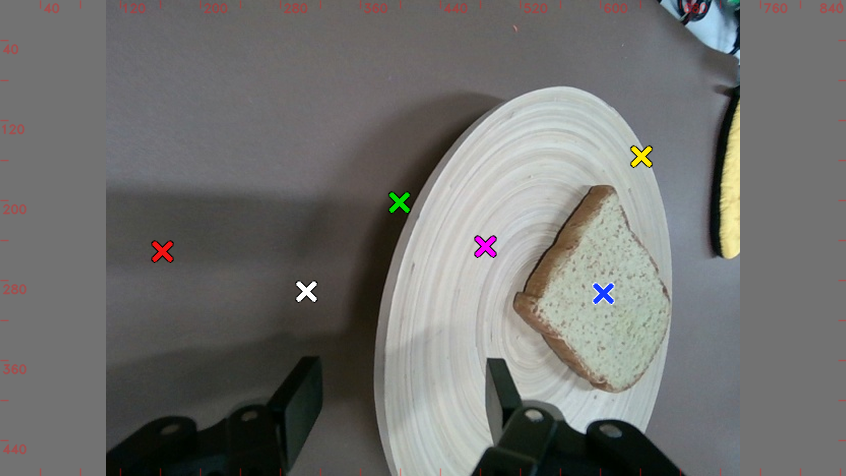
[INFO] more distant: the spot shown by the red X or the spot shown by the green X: spot shown by the green X
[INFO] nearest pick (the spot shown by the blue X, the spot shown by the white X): spot shown by the white X
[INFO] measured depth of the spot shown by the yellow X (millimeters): 310
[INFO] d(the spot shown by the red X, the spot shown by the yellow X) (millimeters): 325
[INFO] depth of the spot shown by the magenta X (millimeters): 243
